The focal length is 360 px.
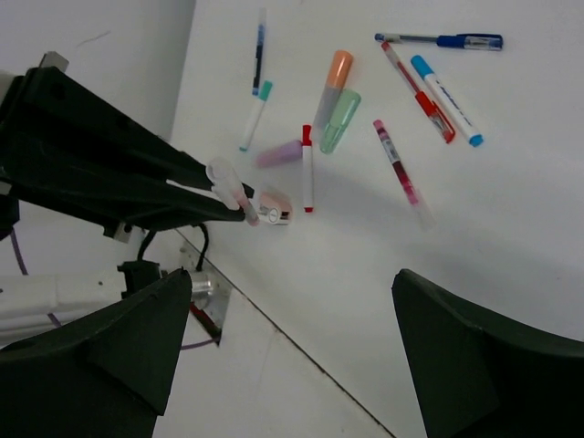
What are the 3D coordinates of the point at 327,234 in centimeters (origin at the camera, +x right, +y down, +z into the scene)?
(3.8, 1.5, 48.0)

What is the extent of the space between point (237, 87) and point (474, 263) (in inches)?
19.37

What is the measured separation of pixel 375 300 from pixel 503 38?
0.295m

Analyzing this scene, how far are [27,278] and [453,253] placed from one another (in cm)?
54.6

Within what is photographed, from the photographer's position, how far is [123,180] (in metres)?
0.195

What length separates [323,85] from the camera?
1.599ft

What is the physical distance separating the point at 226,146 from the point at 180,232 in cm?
23.7

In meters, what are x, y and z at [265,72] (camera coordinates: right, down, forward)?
(-0.053, -0.244, 0.580)

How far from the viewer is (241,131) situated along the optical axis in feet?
2.057

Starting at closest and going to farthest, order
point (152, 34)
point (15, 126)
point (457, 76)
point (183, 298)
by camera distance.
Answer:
1. point (183, 298)
2. point (15, 126)
3. point (457, 76)
4. point (152, 34)

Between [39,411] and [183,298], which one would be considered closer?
[39,411]

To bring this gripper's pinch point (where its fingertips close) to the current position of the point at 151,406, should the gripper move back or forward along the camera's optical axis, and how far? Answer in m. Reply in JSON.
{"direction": "back", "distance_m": 0.042}

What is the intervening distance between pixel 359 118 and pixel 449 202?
157 millimetres

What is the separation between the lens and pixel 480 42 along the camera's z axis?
336 mm

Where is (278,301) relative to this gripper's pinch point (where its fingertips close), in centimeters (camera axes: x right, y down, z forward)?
(-2.8, 9.8, 40.1)

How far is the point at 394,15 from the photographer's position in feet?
1.345

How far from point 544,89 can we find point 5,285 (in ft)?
2.125

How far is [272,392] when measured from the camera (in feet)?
1.803

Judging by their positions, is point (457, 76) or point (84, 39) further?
point (84, 39)

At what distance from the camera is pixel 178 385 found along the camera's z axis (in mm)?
780

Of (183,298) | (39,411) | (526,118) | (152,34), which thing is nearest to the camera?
(39,411)

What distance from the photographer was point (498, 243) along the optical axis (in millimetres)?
328

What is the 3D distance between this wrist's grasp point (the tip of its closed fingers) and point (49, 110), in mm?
146

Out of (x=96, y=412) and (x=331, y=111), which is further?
(x=331, y=111)

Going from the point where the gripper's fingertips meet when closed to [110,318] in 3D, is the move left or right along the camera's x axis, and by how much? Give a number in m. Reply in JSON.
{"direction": "left", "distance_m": 0.046}

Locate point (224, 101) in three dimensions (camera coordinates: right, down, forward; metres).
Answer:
(-0.137, -0.226, 0.666)

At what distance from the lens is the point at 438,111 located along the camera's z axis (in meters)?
0.369
